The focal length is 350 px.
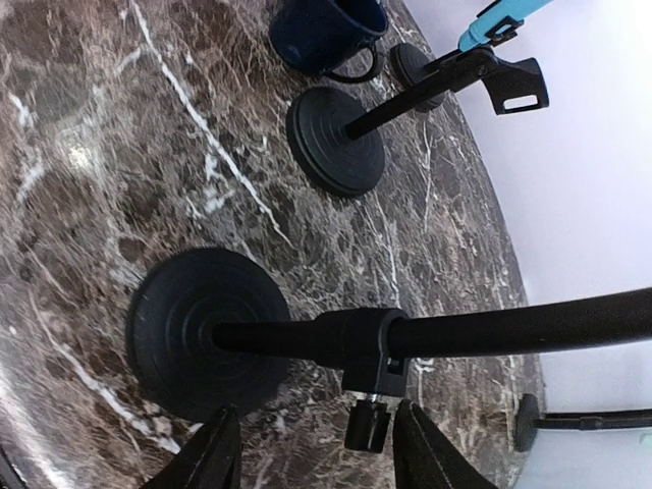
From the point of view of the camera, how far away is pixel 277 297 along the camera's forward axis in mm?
235

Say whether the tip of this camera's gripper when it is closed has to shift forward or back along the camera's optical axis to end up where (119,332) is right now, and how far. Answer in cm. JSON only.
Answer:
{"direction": "forward", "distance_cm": 8.3}

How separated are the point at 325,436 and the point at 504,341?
0.217 m

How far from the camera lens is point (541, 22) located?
41.8 centimetres

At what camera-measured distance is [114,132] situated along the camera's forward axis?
0.195 metres

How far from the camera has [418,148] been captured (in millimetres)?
420

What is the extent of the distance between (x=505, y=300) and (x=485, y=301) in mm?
84

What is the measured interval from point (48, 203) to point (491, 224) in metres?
0.571

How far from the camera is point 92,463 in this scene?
0.473 feet

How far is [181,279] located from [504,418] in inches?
20.47

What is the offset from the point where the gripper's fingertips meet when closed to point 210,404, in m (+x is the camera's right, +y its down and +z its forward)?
(-0.063, 0.043, 0.093)

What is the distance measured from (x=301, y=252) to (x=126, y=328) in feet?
0.467

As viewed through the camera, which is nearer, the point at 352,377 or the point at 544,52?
the point at 352,377

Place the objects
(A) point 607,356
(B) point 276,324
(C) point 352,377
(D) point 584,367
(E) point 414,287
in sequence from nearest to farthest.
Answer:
(C) point 352,377 < (B) point 276,324 < (E) point 414,287 < (A) point 607,356 < (D) point 584,367

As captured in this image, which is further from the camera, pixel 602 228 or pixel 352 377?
pixel 602 228

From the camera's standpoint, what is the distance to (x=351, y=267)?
30.2 centimetres

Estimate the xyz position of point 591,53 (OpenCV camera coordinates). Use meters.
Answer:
(0.444, -0.310, 0.382)

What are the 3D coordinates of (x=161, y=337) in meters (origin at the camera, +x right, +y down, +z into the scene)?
(-0.086, 0.052, 0.177)

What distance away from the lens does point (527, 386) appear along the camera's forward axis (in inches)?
20.67

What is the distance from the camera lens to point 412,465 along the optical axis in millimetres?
79

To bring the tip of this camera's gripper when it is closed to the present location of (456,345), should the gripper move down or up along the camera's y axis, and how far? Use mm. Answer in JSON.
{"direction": "up", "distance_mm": 25}

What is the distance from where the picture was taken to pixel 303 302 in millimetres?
262

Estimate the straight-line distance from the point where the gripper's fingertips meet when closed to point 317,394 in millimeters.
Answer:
170

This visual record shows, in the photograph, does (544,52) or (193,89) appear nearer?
(193,89)

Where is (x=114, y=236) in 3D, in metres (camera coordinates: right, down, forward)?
(-0.121, -0.005, 0.185)

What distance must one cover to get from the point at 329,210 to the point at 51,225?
8.47 inches

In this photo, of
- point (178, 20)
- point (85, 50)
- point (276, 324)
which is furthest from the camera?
point (178, 20)
